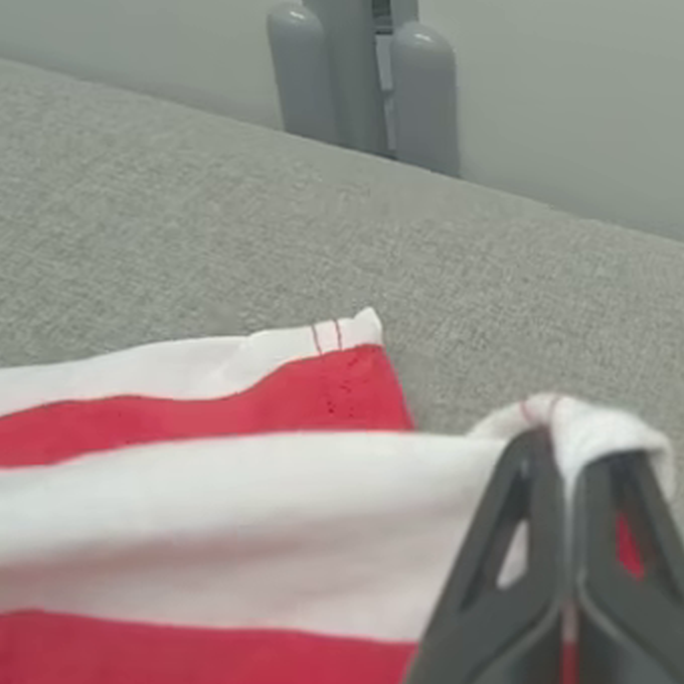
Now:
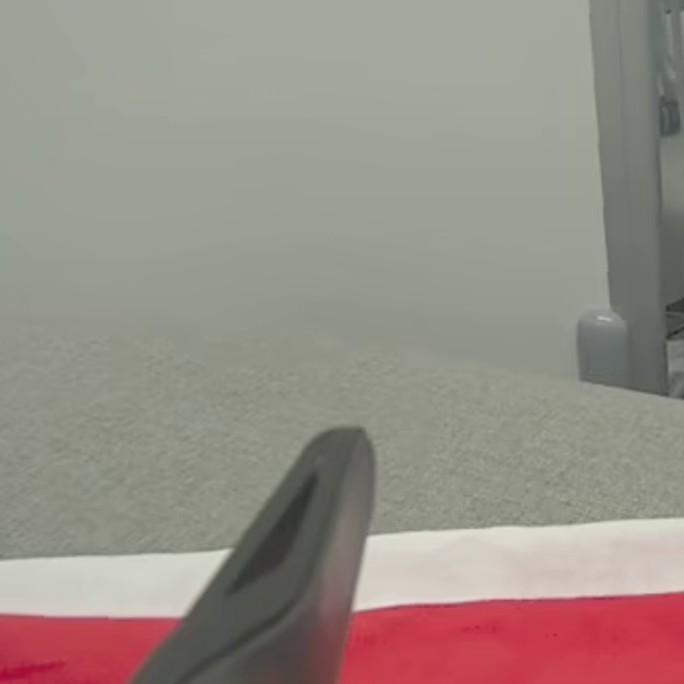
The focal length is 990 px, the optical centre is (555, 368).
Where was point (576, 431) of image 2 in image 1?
[122, 182]
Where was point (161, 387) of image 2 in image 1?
out of view
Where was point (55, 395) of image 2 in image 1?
out of view
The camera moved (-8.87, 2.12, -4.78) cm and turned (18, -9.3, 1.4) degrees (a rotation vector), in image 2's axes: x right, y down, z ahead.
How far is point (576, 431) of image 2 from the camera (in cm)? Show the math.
In image 1: (122, 182)
Lens distortion: small
With the camera's turn undone = (122, 182) rotated by (-18, 9.3, -1.4) degrees = (305, 506)
Disparity in x = 305 - 576 = -271 px
Pixels from centre = 305 - 555 = -250 px
Depth = (focal length * move right - pixels from centre * move ahead) / disparity = (990 * (-8.87) - (-250) * (-4.78)) / (-271) = (-8781.3 - 1195) / (-271) = -9976.3 / (-271) = 36.8 cm
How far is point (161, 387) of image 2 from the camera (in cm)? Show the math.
In image 1: out of view, so can't triangulate
Depth: about 41.0 cm
